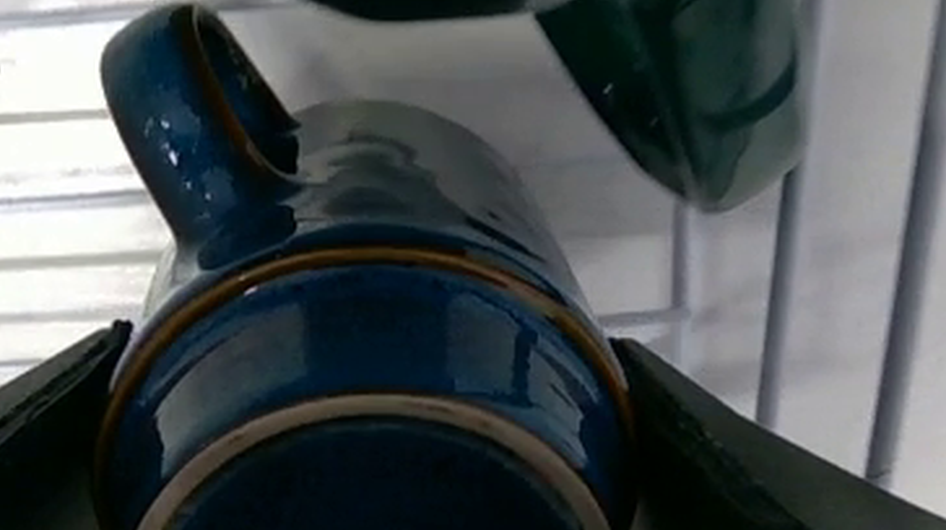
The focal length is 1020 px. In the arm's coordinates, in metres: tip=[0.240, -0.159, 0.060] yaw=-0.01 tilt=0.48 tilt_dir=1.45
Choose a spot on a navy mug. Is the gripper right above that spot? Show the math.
Navy mug: pixel (367, 494)
Spot straight below the gripper: (366, 355)
Gap right in the picture ~ 0.000 m
Gap up in the picture ~ 0.015 m, ignoring height (the point only appears below the landing spot because of the viewpoint)
Picture right, in the arm's axes = (cos(yaw), sin(yaw)) = (cos(-0.01), sin(-0.01)) = (1.000, -0.010)
Picture up, in the arm's axes = (-sin(yaw), cos(yaw)) = (0.010, 1.000)
Move = gap right * picture right + gap up * picture up = 0.000 * (1.000, -0.010) + 0.015 * (0.010, 1.000) = (0.000, 0.015) m
Target = tip + move = (0.240, -0.159) + (0.000, 0.015) = (0.240, -0.144) m
Distance to move = sqrt(0.000**2 + 0.015**2) = 0.015 m
Lined up (within 0.02 m)? 0.015 < 0.02, so yes
